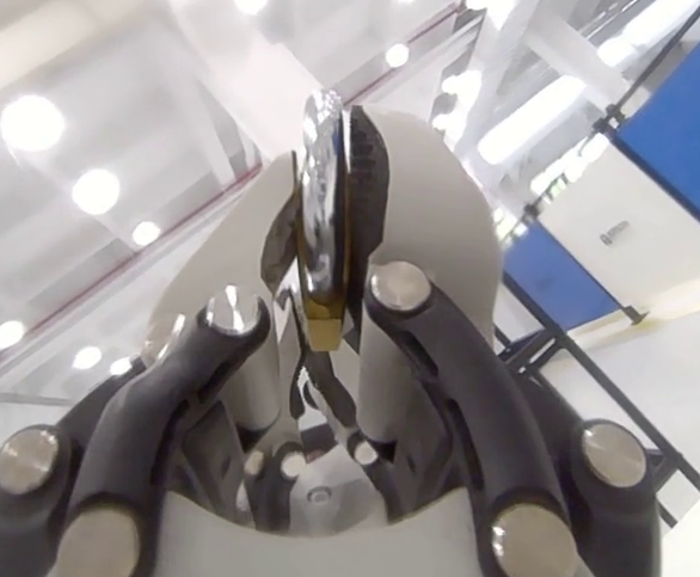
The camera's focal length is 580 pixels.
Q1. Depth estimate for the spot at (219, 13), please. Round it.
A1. approximately 3.9 m

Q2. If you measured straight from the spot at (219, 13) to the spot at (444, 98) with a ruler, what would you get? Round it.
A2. approximately 3.6 m

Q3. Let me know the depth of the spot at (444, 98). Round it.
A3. approximately 6.8 m

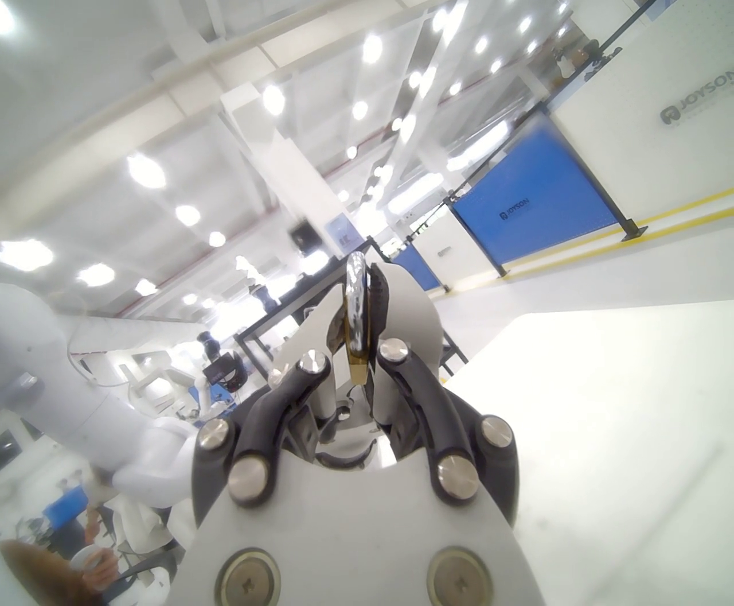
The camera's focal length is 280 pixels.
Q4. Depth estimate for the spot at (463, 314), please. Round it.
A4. approximately 3.3 m

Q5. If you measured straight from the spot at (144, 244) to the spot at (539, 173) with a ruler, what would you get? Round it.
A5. approximately 5.7 m

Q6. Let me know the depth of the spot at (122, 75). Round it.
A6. approximately 2.8 m

